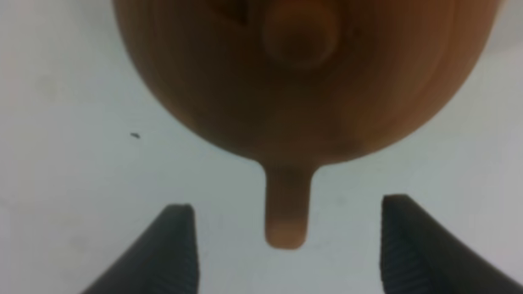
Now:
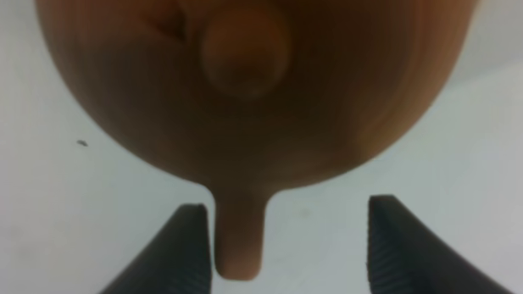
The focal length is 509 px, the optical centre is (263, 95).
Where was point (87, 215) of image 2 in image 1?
[138, 207]
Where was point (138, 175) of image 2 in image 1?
[185, 169]
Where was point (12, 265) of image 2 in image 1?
[67, 256]
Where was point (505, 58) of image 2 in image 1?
out of view
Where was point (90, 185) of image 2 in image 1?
[141, 178]
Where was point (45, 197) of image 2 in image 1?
[99, 191]
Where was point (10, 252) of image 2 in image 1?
[66, 243]
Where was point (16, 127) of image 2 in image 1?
[75, 125]
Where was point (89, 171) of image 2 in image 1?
[140, 165]
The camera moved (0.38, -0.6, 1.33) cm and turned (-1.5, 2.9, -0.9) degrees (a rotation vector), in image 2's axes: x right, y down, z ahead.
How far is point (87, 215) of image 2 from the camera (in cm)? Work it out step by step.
Same point in image 1: (138, 207)
Lens distortion: small
Without the rotation = (138, 207) rotated by (1.5, -2.9, 0.9) degrees = (109, 192)
Parallax in y = 192 − 215 = -23 px
Pixels from centre = 192 − 95 = 97 px
Depth = (focal length × move down − pixels from centre × move ahead) / parallax = (509 × (-0.6) − 97 × 1.33) / (-23) = (-305.4 − 129.01) / (-23) = -434.41 / (-23) = 18.9 cm
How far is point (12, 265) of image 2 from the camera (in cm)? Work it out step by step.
Same point in image 1: (67, 256)
Lens distortion: small
Without the rotation = (67, 256) rotated by (1.5, -2.9, 0.9) degrees = (36, 241)
Parallax in x = 36 − 12 = 24 px
Pixels from centre = 36 − 263 = -227 px
Depth = (focal length × move right − pixels from centre × move ahead) / parallax = (509 × 0.38 − (-227) × 1.33) / 24 = (193.42 − (-301.91)) / 24 = 495.33 / 24 = 20.6 cm
